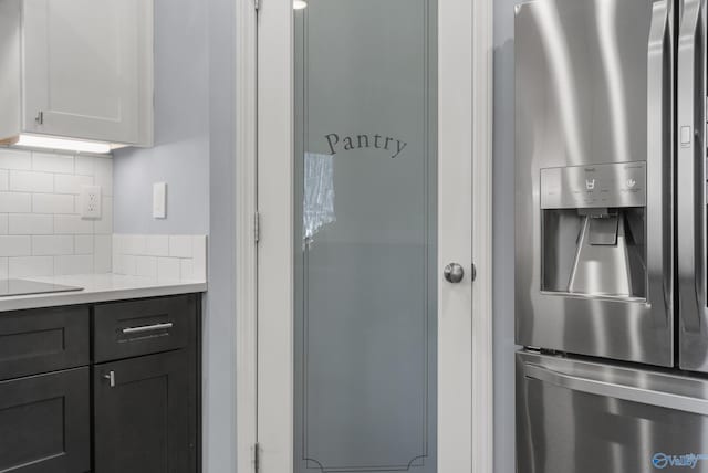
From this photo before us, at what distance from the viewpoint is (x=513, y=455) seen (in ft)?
5.21

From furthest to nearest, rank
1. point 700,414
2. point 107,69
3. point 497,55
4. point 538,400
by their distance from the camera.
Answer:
point 107,69, point 497,55, point 538,400, point 700,414

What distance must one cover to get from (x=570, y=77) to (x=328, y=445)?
1377 millimetres

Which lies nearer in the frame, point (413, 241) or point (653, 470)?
point (653, 470)

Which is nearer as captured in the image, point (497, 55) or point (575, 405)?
point (575, 405)

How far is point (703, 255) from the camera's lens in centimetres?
111

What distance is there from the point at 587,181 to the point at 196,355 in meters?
1.44

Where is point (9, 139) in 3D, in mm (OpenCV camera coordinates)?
(-1274, -358, 1957)

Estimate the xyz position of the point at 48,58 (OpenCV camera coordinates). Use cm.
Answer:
(-108, -63, 187)

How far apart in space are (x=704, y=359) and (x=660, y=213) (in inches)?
12.4

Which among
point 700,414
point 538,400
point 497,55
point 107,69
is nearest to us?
point 700,414

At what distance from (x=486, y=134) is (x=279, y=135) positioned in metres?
0.72

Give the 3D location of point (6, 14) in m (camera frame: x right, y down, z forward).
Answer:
(-1.23, -0.78, 1.87)

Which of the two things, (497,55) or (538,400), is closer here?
(538,400)

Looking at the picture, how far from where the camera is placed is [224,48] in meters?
1.94

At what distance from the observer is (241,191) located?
6.29 feet

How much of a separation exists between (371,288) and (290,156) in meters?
0.55

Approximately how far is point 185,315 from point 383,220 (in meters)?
0.79

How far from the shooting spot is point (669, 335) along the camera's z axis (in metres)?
1.14

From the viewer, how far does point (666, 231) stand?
1142 millimetres

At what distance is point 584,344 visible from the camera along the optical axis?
4.10ft

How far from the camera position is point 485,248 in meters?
1.60

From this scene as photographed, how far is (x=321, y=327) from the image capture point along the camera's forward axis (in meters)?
1.84
